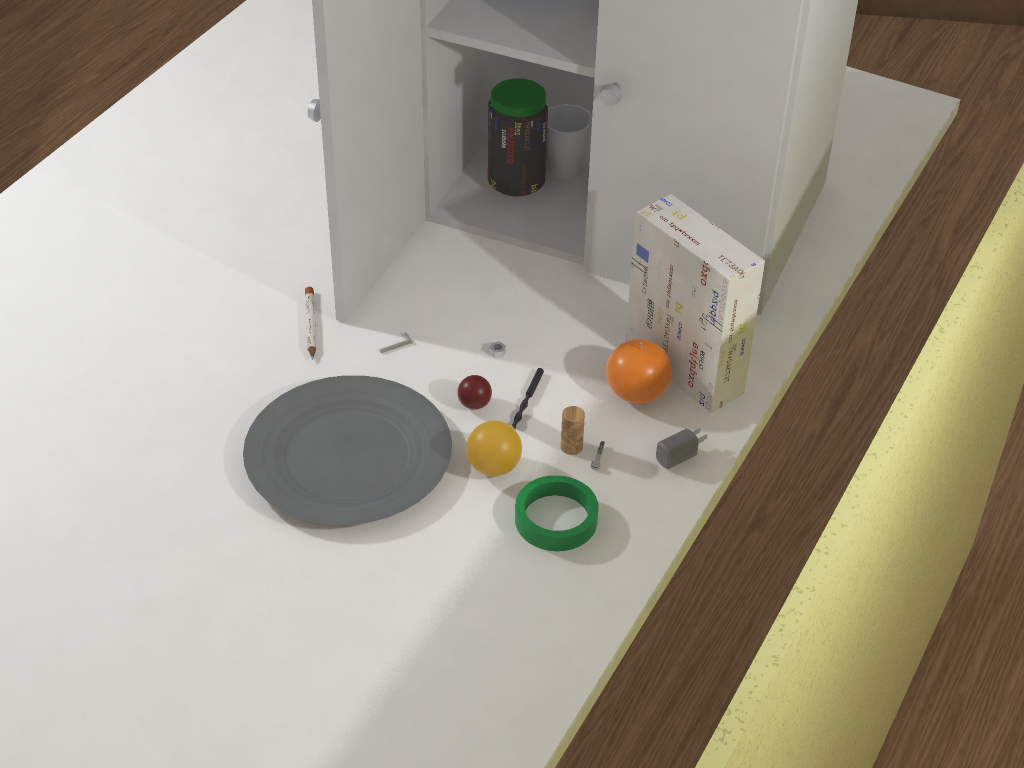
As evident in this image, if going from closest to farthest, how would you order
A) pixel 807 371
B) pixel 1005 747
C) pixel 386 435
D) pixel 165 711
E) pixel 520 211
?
pixel 165 711 < pixel 386 435 < pixel 520 211 < pixel 1005 747 < pixel 807 371

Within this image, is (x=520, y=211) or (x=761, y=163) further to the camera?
(x=520, y=211)

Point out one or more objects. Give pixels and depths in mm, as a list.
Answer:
- marker (310, 321): 2169 mm

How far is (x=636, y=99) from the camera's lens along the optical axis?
2049mm

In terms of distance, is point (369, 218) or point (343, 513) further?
point (369, 218)

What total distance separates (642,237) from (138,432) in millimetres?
657

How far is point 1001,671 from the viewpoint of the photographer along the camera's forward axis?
2.957 metres

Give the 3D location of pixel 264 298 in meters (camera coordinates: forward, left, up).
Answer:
(2.219, 0.328, 0.113)

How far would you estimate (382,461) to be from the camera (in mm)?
2001

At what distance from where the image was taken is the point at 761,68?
1949 mm

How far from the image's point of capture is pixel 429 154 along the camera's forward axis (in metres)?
2.265

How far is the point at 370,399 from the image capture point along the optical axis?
2069 mm

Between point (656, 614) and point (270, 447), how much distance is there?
47.96 inches

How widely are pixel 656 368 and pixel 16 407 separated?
0.789 meters

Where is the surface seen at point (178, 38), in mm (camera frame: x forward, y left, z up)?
(4396, 876, 908)

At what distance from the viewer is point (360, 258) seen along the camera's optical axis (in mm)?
2165

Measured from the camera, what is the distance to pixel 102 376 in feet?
6.908

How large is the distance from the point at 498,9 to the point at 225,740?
3.269 feet
